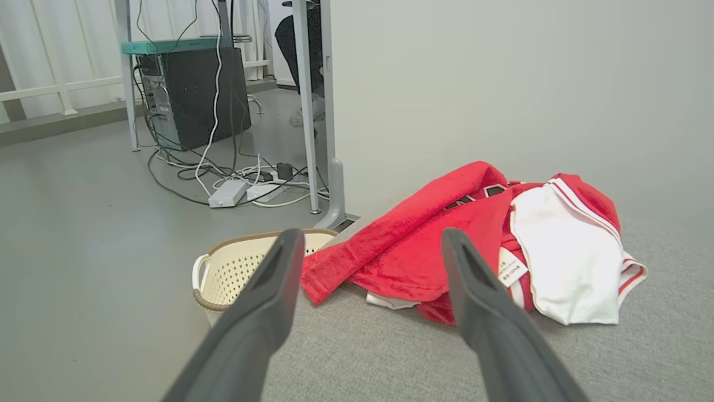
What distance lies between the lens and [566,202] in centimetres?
32.4

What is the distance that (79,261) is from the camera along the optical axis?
1.099 metres

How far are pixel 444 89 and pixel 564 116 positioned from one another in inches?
9.94

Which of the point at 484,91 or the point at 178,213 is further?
the point at 178,213

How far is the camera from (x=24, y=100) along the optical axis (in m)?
2.057

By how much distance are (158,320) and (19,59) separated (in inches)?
76.90

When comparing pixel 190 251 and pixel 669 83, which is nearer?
pixel 669 83

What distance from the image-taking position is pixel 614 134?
0.660 metres

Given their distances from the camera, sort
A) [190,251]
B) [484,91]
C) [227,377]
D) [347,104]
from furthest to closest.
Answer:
[190,251] → [347,104] → [484,91] → [227,377]

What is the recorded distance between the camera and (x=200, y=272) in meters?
0.746

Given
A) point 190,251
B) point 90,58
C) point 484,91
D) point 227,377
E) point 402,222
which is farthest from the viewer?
point 90,58

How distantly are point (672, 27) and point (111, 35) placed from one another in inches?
103.81

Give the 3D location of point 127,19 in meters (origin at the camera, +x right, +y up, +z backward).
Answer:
(-0.941, 0.744, -1.554)

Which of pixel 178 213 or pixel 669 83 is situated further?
pixel 178 213

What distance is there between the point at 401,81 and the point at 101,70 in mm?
2183

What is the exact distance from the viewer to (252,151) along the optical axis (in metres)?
1.825

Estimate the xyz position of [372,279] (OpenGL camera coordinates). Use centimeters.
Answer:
(1.3, -6.8, -30.8)

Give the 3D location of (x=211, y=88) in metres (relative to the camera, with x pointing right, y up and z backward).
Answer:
(-0.715, 0.549, -1.855)

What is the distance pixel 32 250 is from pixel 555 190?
4.818 ft

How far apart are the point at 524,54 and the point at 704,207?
0.446 metres

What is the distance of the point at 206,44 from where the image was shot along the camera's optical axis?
175.6cm

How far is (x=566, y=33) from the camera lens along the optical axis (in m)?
0.646

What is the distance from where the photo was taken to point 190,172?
166.4 cm
